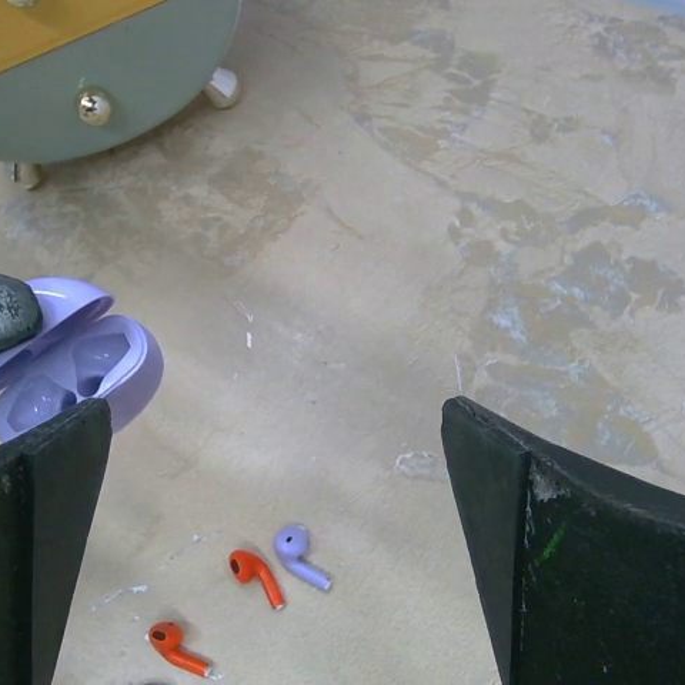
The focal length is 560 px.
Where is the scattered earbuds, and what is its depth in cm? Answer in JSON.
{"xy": [253, 571], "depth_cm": 26.0}
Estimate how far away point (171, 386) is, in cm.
31.7
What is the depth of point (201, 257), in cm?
34.8
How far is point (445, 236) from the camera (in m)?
0.318
